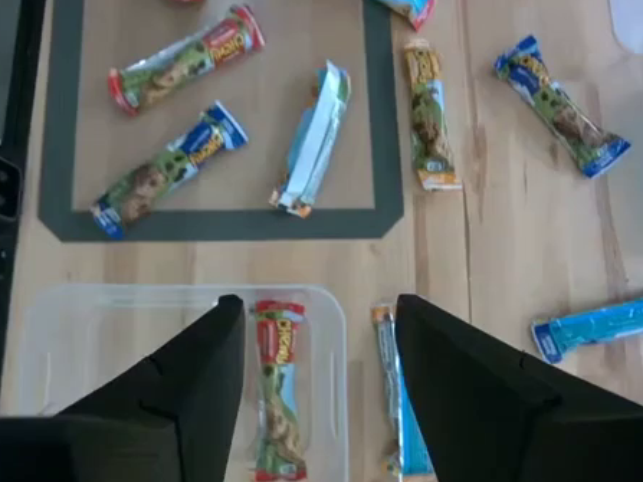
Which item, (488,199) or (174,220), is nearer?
(174,220)

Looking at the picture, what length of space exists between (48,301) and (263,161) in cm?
20.1

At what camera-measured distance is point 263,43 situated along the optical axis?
1.310 ft

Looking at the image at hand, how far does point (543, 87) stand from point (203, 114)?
0.282 metres

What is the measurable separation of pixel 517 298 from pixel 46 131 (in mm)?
407

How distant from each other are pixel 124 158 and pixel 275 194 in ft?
0.419

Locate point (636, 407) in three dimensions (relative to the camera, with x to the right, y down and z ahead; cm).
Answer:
(4.1, 2.2, 6.4)

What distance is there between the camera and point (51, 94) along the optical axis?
1.213 ft

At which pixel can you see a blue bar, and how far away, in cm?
(396, 402), 34.9 cm

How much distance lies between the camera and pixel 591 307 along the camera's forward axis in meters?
0.401

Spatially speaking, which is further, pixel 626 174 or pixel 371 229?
pixel 626 174

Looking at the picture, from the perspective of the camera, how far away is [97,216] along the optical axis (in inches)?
13.52

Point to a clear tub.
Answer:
(88, 343)

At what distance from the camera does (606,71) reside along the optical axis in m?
0.442

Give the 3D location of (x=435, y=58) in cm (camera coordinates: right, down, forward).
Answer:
(9.4, -15.3, 40.0)

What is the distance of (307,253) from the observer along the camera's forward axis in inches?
14.84

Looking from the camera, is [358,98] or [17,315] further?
[358,98]

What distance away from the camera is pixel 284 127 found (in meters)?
0.392

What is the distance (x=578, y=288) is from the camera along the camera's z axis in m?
0.402
